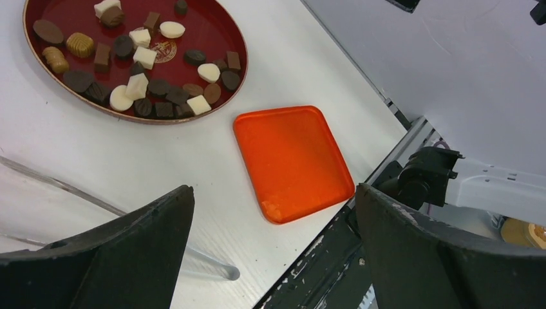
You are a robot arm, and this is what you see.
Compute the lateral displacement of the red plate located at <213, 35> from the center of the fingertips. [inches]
left 4.3
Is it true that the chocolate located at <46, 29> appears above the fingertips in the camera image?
yes
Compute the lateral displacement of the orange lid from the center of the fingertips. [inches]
right 1.4
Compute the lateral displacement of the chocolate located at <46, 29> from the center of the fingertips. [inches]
left 11.6
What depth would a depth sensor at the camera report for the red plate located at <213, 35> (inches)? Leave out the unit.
19.6
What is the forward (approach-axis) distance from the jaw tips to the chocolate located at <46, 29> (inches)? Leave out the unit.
10.8
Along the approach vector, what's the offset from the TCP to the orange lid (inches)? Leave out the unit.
7.9
